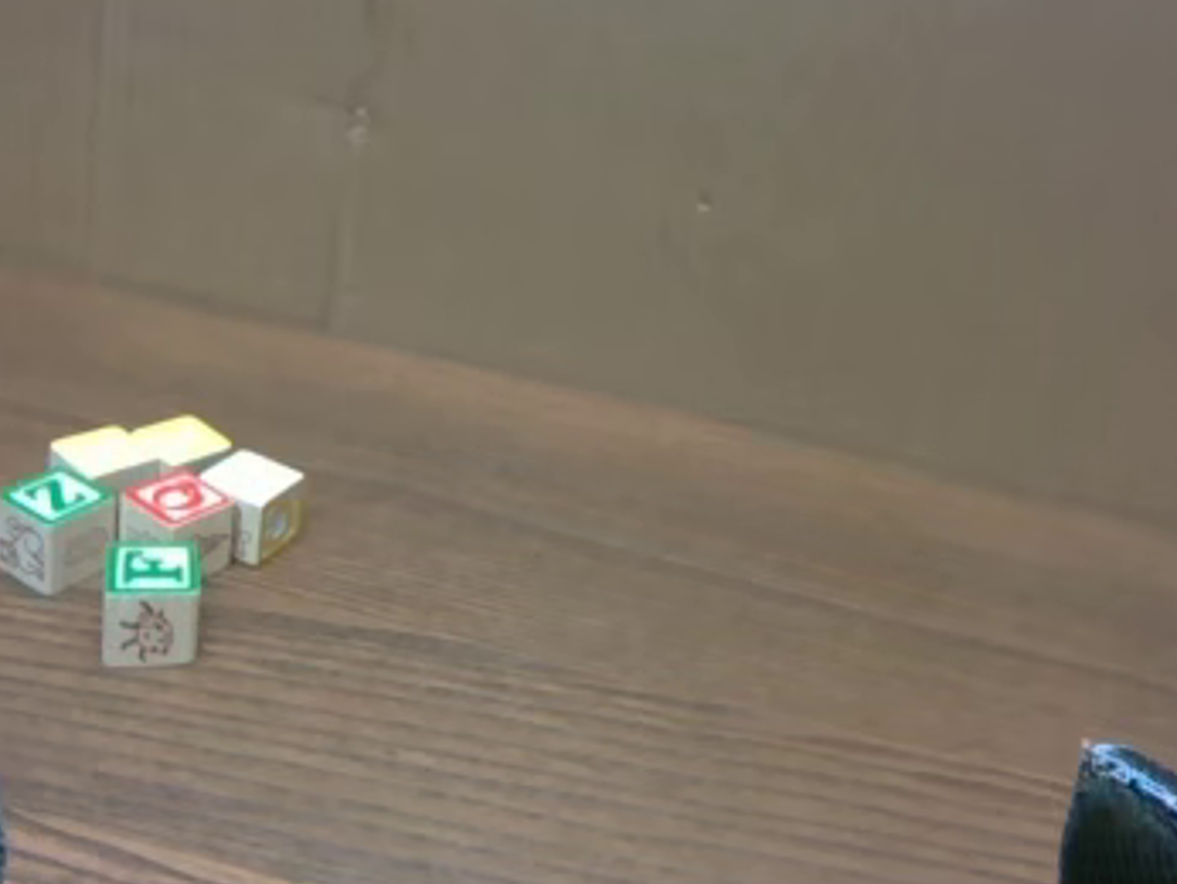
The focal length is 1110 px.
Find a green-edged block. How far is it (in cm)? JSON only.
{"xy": [151, 569], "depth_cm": 36.7}
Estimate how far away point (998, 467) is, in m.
0.626
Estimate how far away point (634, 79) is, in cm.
57.2
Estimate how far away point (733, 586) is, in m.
0.483
